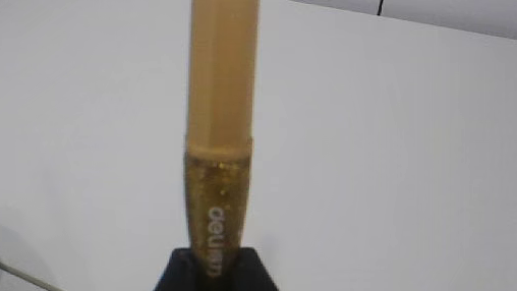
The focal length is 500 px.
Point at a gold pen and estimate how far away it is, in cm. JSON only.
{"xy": [226, 4], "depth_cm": 9.3}
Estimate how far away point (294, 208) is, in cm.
39.3
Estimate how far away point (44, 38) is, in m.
0.639
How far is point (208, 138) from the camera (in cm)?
10.2
